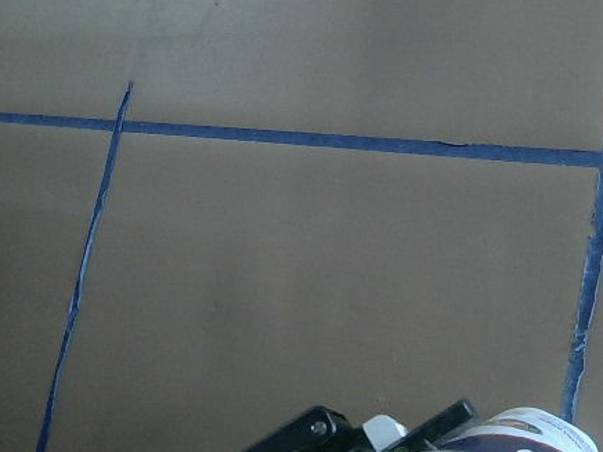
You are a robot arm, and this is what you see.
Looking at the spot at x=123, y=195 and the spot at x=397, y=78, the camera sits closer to the spot at x=397, y=78.
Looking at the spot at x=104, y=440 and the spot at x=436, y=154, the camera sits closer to the spot at x=436, y=154.
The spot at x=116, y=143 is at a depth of 57.4 cm.
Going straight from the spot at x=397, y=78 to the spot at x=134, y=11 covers 27.5 cm.
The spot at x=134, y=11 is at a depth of 59.7 cm.
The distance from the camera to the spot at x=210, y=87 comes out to 53.6 cm.
